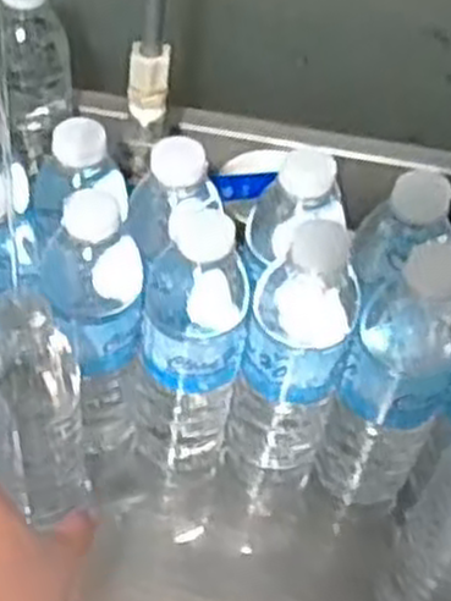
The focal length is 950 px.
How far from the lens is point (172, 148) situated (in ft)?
1.862

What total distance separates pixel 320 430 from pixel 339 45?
0.332 m

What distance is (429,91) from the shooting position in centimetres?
80.3

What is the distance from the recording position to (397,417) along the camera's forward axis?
573 mm

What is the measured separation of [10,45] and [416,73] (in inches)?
12.47

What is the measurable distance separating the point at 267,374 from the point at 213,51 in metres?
0.346

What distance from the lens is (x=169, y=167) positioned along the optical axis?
0.561m

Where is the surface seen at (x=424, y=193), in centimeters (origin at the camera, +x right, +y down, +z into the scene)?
(11.0, -5.7, 57.2)

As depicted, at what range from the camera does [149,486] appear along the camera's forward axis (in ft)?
2.191

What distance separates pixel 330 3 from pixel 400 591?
0.468 m

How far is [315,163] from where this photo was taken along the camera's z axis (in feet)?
1.863

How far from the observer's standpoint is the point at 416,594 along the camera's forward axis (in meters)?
0.547

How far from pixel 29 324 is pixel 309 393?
182mm

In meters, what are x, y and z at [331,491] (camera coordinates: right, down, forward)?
(0.072, 0.130, 0.648)

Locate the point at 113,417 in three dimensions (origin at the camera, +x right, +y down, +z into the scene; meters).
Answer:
(-0.079, 0.082, 0.665)

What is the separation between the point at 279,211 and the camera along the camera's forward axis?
58.0cm

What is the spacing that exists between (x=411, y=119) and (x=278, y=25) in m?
0.128

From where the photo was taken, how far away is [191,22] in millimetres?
801

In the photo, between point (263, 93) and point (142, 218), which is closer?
point (142, 218)
